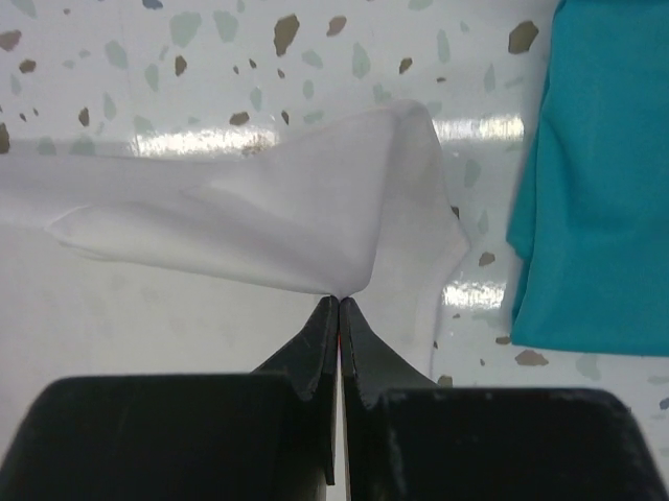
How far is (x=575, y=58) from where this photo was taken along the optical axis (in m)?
0.204

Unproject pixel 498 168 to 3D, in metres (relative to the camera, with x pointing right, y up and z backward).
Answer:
(0.095, 0.054, -0.252)

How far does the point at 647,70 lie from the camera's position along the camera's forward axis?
20.4 cm

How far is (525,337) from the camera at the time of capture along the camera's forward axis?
0.254 meters

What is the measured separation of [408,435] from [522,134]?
25.3cm

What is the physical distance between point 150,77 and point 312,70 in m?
0.111

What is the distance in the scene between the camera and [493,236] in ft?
0.858

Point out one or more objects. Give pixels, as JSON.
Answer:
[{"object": "white cloth", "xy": [314, 219]}]

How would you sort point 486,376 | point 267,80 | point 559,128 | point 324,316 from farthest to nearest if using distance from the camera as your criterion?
point 486,376 > point 267,80 > point 559,128 > point 324,316

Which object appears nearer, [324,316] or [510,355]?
[324,316]

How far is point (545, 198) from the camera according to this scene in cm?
23.2

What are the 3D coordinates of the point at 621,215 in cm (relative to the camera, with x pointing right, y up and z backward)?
(15.5, 2.3, -22.7)

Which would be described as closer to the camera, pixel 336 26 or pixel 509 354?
pixel 336 26

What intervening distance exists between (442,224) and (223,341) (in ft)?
0.598

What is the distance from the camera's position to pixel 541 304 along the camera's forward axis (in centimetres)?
24.6

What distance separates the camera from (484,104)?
0.802 feet

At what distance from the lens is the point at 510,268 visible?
0.868 ft

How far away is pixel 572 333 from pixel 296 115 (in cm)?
21.9
